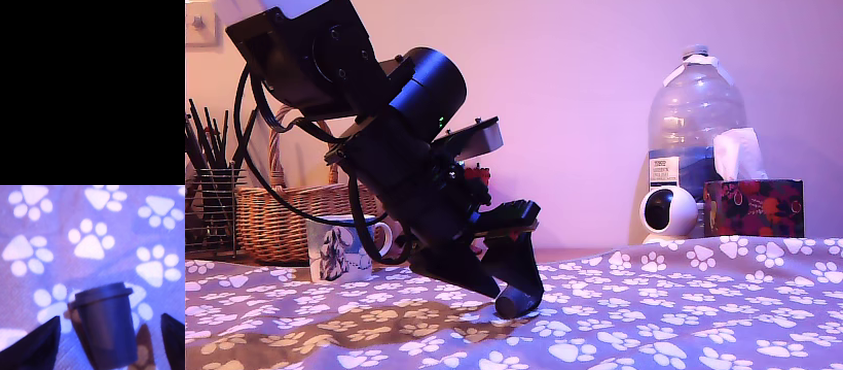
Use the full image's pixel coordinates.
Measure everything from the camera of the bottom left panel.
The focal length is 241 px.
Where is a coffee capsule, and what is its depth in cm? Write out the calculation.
Pixel: (107, 326)
Opposite edges: (97, 287), (120, 367)
Size in the image = sqrt((120 - 97)**2 + (367 - 287)**2) = 83 px
Actual size ~ 4.1 cm
Depth = focal length * actual size / size in the image = 241 * 4.1 / 83 = 11.9 cm
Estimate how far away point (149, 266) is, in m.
0.166
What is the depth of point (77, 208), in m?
0.179
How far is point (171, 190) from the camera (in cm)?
19.6
